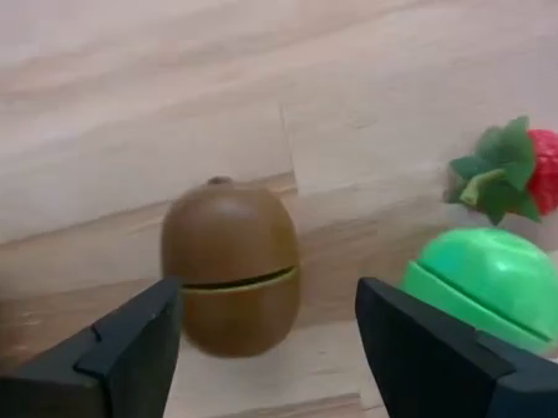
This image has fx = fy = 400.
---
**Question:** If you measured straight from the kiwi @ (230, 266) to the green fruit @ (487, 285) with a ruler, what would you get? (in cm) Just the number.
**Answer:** 8.2

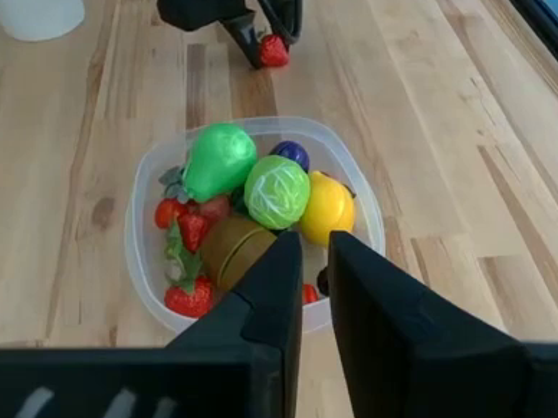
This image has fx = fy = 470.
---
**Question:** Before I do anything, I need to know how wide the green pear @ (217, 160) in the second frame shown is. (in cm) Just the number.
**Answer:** 5.3

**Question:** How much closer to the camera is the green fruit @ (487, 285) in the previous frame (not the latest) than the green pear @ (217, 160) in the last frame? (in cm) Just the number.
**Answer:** 21.8

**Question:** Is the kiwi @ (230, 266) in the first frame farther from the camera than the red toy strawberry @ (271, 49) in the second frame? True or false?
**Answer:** False

